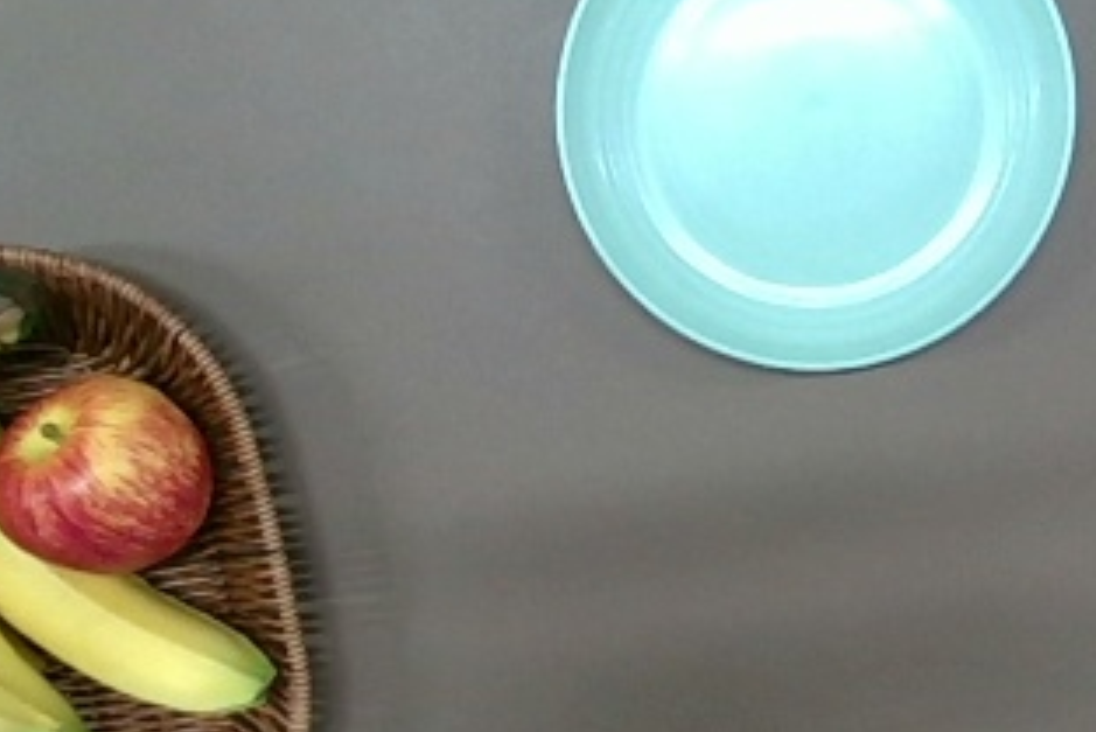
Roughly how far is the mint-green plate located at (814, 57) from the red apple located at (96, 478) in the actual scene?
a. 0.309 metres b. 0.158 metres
a
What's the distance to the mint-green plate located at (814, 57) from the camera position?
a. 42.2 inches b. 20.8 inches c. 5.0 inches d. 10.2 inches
b
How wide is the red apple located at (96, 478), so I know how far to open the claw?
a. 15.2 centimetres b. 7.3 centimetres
b
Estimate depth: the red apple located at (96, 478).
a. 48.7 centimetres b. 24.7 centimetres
a
